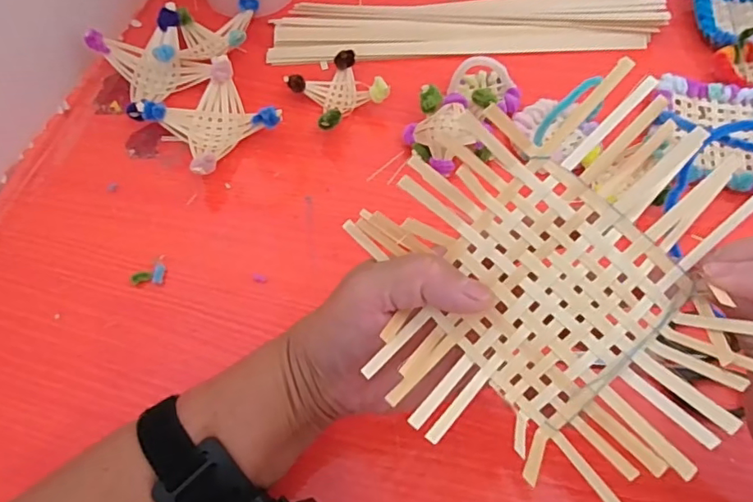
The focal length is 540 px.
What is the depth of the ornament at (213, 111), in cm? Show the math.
Endpoints: (190, 170), (277, 109)
Physical size ≈ 8.7 cm
Size in the image = √((277 − 190)² + (170 − 109)²) = 106 px
Depth = focal length × physical size ÷ size in the image = 540 × 8.7 ÷ 106 = 44.3 cm
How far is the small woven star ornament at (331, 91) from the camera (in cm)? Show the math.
Endpoints: (318, 124), (389, 85)
Physical size ≈ 6.9 cm
Size in the image = √((389 − 318)² + (124 − 85)²) = 81 px
Depth = focal length × physical size ÷ size in the image = 540 × 6.9 ÷ 81 = 46.0 cm
